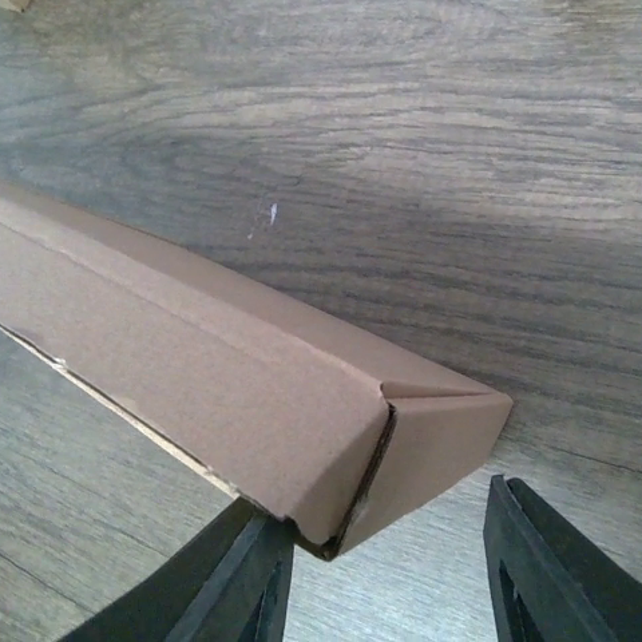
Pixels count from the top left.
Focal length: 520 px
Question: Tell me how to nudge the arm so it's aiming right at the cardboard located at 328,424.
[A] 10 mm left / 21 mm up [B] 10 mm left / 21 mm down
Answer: A

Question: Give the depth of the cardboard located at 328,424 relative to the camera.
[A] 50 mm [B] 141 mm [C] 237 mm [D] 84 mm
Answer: D

